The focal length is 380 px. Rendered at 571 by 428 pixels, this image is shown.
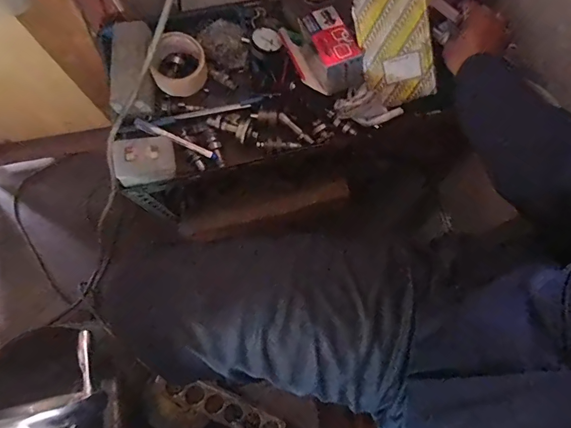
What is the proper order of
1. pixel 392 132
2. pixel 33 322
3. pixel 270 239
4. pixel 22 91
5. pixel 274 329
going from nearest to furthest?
pixel 274 329
pixel 392 132
pixel 270 239
pixel 22 91
pixel 33 322

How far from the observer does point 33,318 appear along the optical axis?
1114 millimetres

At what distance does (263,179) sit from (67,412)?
1.834 feet

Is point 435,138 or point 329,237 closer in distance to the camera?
point 435,138

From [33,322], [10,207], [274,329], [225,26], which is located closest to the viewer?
[274,329]

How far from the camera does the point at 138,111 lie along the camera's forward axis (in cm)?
64.3

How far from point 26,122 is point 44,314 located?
1.756ft

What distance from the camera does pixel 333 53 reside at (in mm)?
593

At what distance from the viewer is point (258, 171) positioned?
0.806 m

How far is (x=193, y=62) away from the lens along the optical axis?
69.6cm

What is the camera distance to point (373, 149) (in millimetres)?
789

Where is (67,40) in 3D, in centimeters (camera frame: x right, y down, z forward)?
(-42.4, -34.0, 76.7)

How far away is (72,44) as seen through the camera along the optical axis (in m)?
0.775

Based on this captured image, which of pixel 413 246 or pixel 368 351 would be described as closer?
pixel 368 351

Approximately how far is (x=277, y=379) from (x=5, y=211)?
1.166m

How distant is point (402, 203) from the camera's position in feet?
2.661

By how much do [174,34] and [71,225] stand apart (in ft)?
2.511

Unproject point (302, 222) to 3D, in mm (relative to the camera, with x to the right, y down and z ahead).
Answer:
(39, 18, 833)

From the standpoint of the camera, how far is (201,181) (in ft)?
2.663

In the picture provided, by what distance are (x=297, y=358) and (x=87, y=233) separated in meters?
0.961

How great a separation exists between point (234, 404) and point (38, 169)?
89.3 centimetres

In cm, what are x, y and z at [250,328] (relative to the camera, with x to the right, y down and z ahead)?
(-3.6, 12.2, 41.1)

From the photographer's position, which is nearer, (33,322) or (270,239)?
(270,239)
